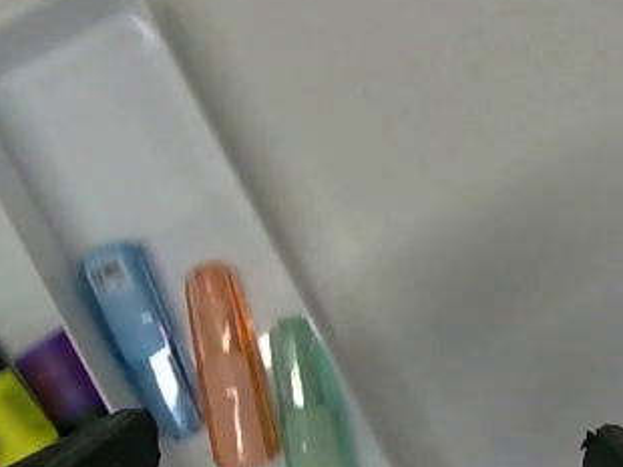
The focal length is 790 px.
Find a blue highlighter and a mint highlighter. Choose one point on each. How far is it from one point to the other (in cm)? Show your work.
Blue highlighter: at (147, 337), depth ≈ 31.8 cm
Mint highlighter: at (314, 441), depth ≈ 33.0 cm
Offset in the image plane ≈ 7.9 cm
Depth offset = 33.0 − 31.8 = 1.2 cm
Total distance = √(offset in the image plane² + depth offset²) = √(7.9² + 1.2²) = 8.0 cm
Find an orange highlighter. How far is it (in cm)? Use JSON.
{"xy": [230, 365], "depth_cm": 31.5}
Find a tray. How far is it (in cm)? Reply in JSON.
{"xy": [57, 119], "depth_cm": 32.5}
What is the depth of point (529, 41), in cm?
33.1
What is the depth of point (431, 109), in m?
0.332
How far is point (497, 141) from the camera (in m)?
0.333
